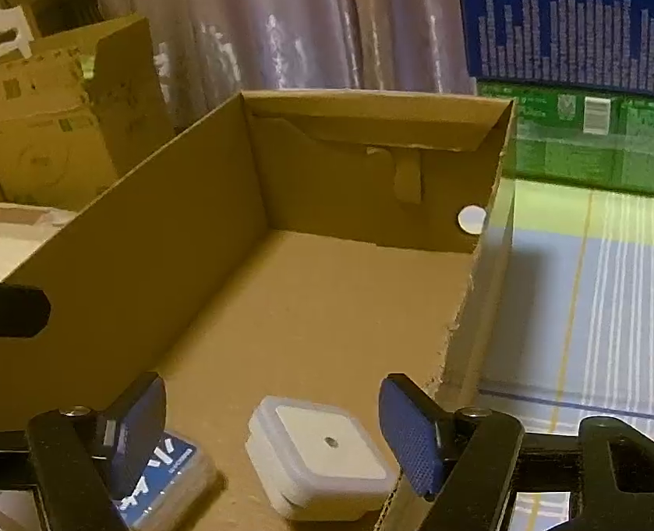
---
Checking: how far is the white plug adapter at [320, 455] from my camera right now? ~265 millimetres
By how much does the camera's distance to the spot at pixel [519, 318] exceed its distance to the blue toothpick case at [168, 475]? ~110 millimetres
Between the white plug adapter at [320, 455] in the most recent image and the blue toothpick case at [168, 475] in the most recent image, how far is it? ~79 millimetres
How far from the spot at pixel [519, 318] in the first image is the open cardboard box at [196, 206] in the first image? ~240 millimetres
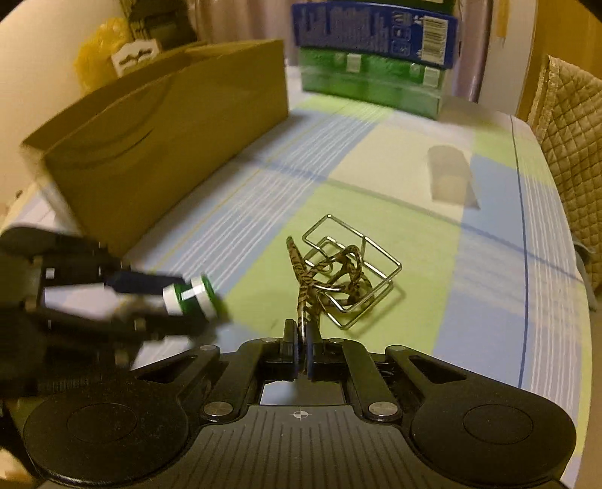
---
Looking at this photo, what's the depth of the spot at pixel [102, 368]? ~95 millimetres
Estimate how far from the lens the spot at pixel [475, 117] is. ~411 millimetres
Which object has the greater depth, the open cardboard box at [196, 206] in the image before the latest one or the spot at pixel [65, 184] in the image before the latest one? the spot at pixel [65, 184] in the image before the latest one
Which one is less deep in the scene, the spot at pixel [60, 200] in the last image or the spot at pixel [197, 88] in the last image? the spot at pixel [60, 200] in the last image
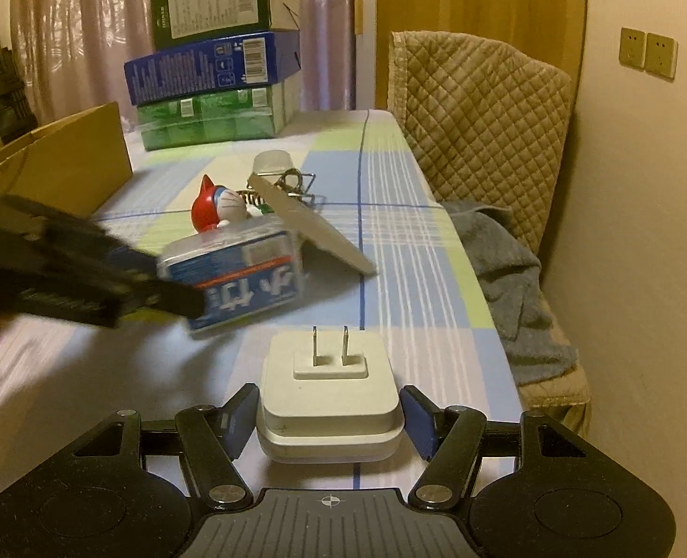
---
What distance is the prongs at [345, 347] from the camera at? ~137 millimetres
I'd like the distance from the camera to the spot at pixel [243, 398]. ~114 millimetres
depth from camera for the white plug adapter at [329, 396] ~121 millimetres
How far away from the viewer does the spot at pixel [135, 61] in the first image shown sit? ~1171 millimetres
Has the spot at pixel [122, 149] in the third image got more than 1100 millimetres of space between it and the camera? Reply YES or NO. NO
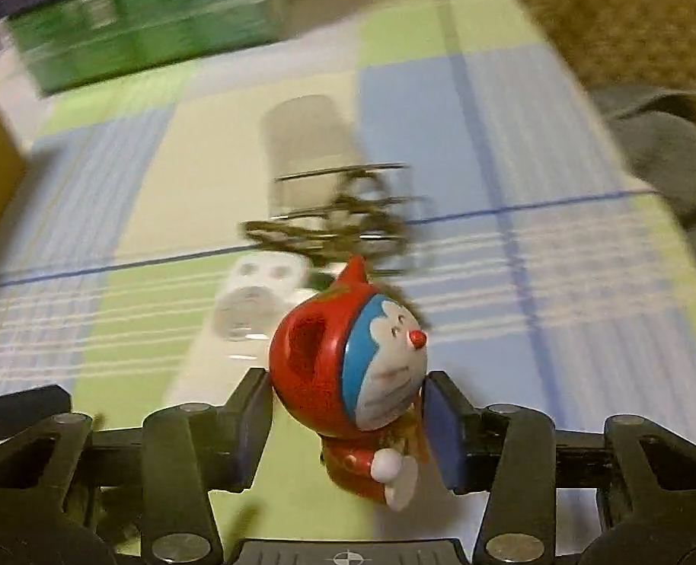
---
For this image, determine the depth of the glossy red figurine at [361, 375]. ~125 millimetres
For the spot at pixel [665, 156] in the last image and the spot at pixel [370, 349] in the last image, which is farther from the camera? the spot at pixel [665, 156] in the last image
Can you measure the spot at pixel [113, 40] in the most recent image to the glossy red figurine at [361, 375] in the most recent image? ~463 millimetres
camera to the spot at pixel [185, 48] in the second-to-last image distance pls ~447 millimetres
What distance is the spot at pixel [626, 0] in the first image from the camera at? ~383 millimetres
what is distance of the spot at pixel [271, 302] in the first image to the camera ~429 millimetres
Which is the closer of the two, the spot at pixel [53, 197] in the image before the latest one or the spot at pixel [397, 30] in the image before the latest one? the spot at pixel [53, 197] in the image before the latest one
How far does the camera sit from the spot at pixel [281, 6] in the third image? ~477 millimetres
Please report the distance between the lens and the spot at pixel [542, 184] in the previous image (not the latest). ~715 millimetres
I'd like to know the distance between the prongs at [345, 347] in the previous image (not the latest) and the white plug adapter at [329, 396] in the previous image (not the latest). ~22 millimetres
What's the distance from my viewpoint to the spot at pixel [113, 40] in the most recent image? ~457 millimetres
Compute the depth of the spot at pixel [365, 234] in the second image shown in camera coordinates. ~237 millimetres
